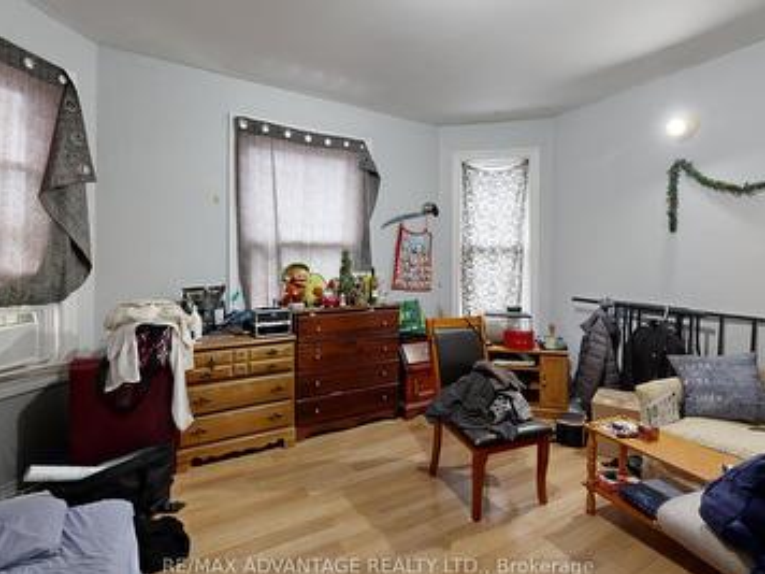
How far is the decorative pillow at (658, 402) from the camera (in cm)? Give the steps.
Opposite edges: (661, 379), (661, 428)
Physical size ≈ 28.5 cm
Size in the image = 428 - 379 = 49 px
Focal length ≈ 460 px
Depth = focal length · physical size / size in the image = 460 · 28.5 / 49 = 267.6 cm
